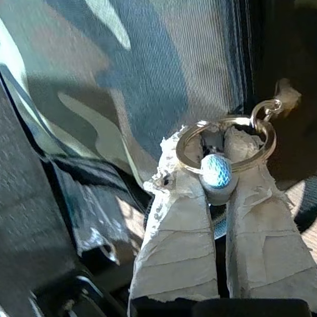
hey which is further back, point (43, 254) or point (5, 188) Point (43, 254).
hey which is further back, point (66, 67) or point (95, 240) Point (95, 240).
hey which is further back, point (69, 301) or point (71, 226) Point (71, 226).
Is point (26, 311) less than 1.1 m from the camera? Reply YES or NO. YES.
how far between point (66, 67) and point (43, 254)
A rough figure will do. 0.73 m.
